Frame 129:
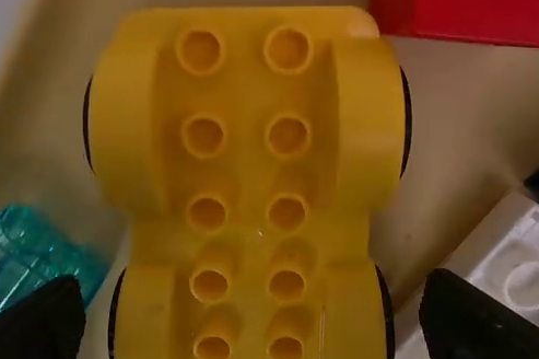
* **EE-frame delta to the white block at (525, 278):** 6.4 cm to the right, then 0.0 cm up, then 0.4 cm forward
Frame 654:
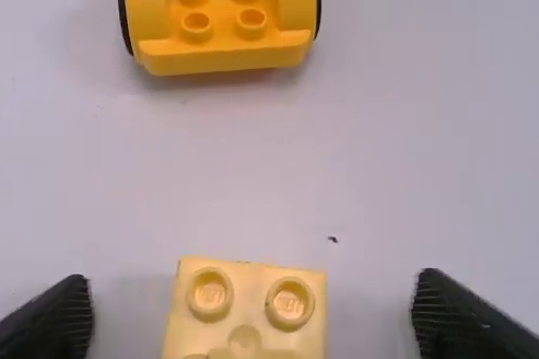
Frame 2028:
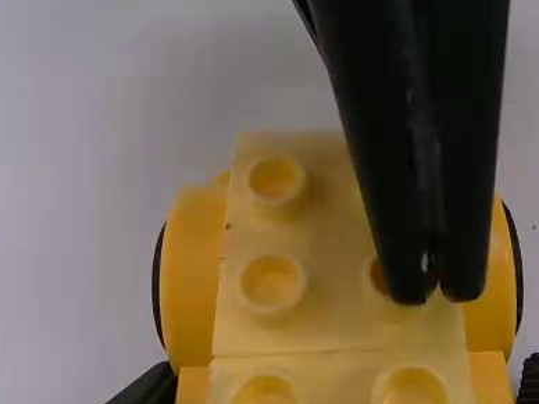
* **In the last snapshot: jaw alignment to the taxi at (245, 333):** 1.4 cm to the left, then 2.6 cm up
